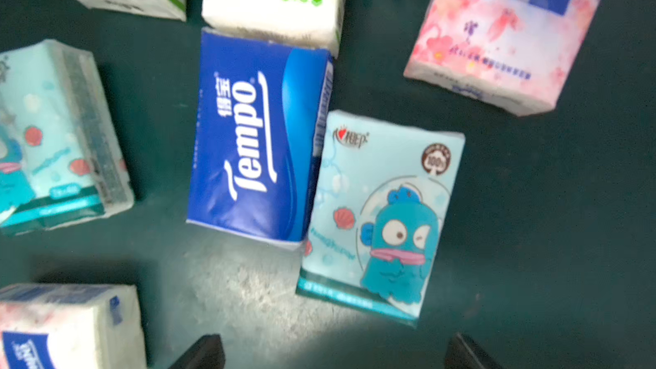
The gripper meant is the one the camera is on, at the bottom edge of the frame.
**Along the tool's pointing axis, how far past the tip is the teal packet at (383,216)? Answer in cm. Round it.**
Around 3 cm.

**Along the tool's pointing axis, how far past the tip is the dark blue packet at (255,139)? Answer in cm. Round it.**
Around 4 cm.

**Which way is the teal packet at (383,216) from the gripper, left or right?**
Right.

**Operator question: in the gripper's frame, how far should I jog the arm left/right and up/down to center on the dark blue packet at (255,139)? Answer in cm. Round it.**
3 cm left; 6 cm up.

